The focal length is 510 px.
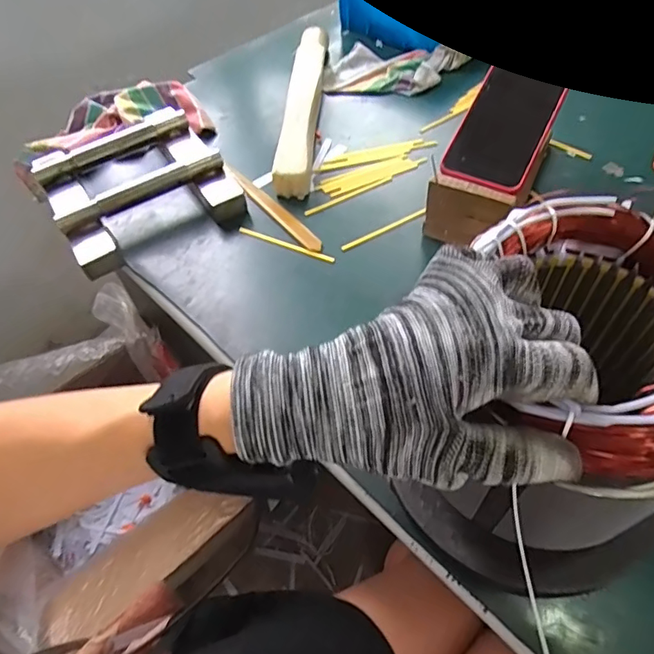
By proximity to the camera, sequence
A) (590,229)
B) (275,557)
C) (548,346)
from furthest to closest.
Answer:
1. (275,557)
2. (590,229)
3. (548,346)

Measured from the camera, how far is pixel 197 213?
561 millimetres

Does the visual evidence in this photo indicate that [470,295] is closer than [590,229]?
Yes

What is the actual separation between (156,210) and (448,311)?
17.38 inches

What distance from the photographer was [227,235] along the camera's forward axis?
21.00 inches

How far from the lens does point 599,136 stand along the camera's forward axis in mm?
584

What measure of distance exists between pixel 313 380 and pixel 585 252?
7.20 inches

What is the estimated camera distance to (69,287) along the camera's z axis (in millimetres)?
1220

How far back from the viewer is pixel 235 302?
477 mm

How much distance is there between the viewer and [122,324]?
2.810ft

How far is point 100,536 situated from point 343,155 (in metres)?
0.748

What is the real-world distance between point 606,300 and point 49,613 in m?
0.774

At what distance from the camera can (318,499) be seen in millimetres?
1066

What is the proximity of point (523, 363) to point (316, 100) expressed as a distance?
535mm

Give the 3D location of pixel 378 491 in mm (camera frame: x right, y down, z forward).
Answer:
(37, 117, 359)

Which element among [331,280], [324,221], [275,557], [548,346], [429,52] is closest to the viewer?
[548,346]

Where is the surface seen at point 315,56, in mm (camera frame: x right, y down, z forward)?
(-15, -365, 684)

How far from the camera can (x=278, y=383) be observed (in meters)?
0.210

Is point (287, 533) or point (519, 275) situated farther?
point (287, 533)

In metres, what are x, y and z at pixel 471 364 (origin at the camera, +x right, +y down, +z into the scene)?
(0.054, 0.014, 0.189)

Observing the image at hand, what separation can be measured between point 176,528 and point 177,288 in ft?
1.340

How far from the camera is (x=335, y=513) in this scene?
3.420 ft

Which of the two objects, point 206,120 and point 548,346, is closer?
point 548,346
